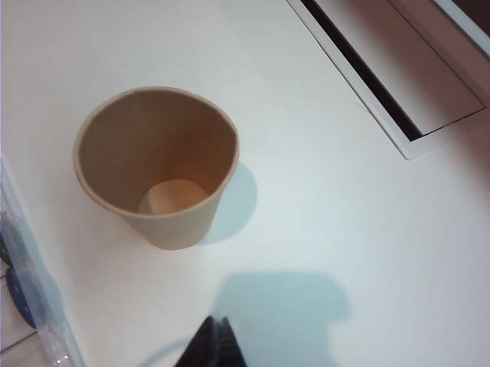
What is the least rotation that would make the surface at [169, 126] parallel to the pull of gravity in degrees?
6
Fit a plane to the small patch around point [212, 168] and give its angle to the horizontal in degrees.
86
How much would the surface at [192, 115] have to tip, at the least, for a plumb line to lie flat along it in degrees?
9
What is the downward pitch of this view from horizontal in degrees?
64
